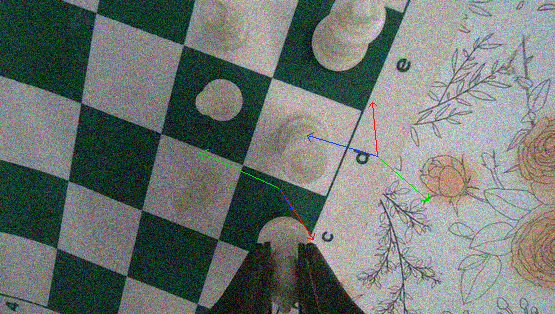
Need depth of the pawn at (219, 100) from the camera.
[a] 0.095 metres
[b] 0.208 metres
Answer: [a]
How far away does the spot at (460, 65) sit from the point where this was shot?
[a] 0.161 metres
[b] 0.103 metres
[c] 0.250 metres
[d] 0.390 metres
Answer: [b]
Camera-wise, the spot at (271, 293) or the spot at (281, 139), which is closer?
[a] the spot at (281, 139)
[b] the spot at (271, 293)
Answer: [b]
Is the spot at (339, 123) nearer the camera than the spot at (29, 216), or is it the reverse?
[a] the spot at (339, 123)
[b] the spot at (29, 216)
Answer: [a]
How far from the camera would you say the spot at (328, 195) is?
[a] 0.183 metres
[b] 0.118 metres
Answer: [b]
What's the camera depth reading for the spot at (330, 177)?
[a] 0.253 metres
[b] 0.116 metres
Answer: [b]
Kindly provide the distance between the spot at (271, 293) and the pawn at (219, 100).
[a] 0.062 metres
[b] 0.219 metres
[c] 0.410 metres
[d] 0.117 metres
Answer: [a]
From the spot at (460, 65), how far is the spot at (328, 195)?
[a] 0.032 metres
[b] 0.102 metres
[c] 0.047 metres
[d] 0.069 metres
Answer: [d]
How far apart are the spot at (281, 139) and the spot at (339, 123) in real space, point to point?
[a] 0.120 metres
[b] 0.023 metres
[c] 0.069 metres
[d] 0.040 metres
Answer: [b]
